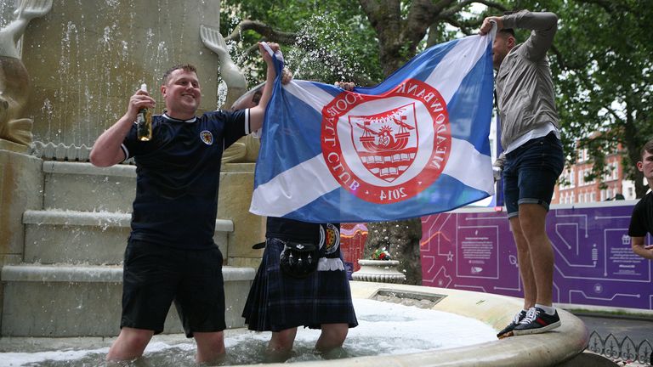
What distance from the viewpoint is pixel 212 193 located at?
3.29 m

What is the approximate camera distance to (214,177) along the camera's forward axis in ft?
10.8

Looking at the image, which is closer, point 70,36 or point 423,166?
point 423,166

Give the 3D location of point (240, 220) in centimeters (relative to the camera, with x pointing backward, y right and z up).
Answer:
(-524, -73, -31)

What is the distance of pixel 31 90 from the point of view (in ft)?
16.7

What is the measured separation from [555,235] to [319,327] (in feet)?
43.5

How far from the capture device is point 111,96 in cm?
557

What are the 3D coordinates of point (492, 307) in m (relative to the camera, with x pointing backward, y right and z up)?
(-5.80, 1.55, -1.15)

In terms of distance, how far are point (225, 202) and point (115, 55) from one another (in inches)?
66.7

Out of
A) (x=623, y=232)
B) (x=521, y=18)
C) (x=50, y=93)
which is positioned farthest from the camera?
(x=623, y=232)

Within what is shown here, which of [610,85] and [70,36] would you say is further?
[610,85]

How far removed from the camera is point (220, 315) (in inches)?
129

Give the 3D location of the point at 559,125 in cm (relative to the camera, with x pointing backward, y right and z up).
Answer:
(-393, 147, 37)

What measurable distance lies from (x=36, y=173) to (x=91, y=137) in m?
0.88

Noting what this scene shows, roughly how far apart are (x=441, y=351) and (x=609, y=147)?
23.8 metres

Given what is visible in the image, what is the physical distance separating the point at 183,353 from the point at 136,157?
1.40 metres

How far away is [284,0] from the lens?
20.3 m

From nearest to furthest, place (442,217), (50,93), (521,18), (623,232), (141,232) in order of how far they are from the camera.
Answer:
(141,232), (521,18), (50,93), (623,232), (442,217)

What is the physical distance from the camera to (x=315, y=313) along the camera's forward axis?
401 cm

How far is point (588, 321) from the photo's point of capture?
13969mm

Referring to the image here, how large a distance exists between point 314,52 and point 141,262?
1439 cm

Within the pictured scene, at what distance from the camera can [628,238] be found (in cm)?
1412
